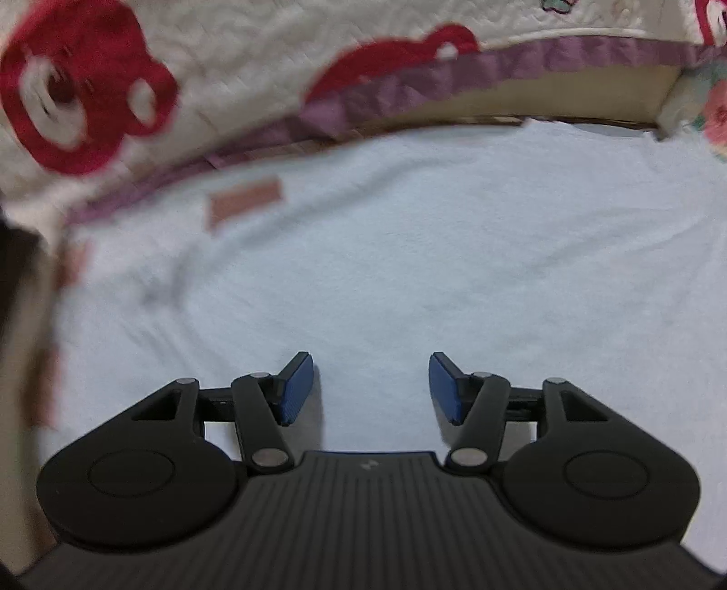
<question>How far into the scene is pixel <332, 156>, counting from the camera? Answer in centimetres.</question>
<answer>29.2 cm or so.</answer>
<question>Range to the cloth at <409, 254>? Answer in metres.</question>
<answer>Close to 0.210 m.</answer>
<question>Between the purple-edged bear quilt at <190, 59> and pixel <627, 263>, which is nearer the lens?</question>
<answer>It looks like pixel <627, 263> is nearer.</answer>
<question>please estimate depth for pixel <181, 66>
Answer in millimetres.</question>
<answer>223 mm from the camera.</answer>
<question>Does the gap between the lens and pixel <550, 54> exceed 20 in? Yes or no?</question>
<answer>No.</answer>
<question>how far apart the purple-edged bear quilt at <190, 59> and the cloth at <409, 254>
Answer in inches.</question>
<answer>About 10.1 in apart.</answer>
